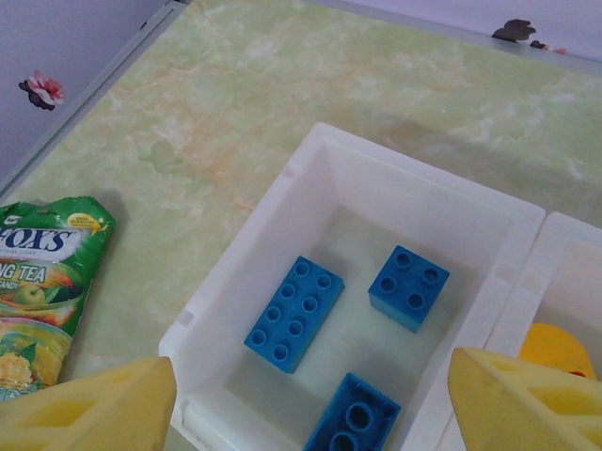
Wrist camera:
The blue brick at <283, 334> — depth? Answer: 21.6 cm.
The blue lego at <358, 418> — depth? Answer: 19.2 cm.
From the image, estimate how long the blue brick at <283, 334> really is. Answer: 6.3 cm.
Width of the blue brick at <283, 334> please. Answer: 3.3 cm.
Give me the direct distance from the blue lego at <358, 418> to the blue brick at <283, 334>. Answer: 6.1 cm.
